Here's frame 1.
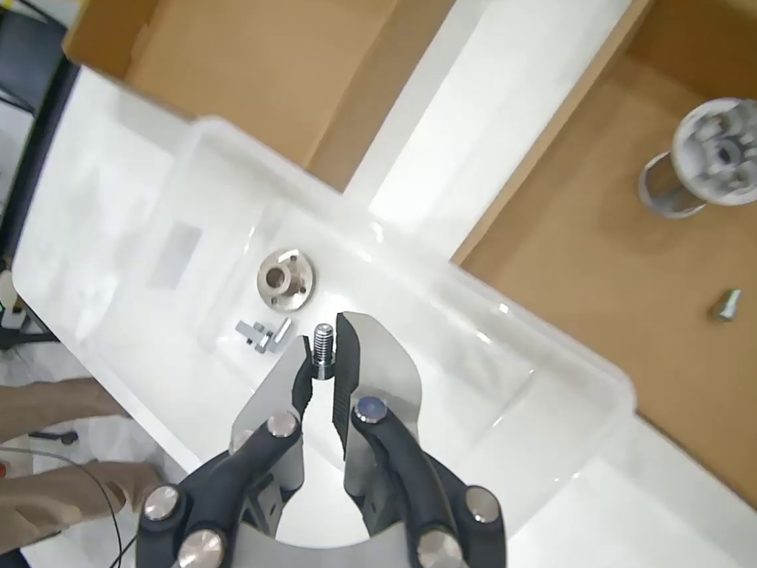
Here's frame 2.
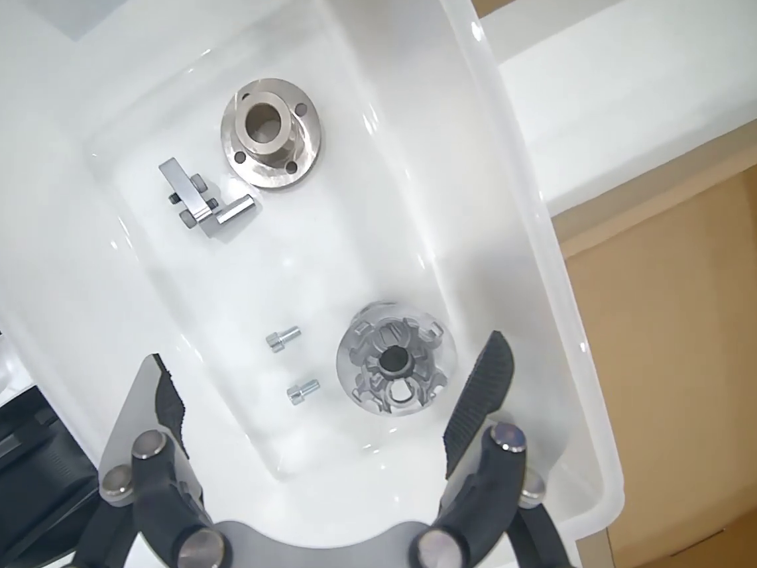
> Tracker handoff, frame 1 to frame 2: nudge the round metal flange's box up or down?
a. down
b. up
b
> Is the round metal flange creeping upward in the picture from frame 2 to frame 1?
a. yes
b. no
b
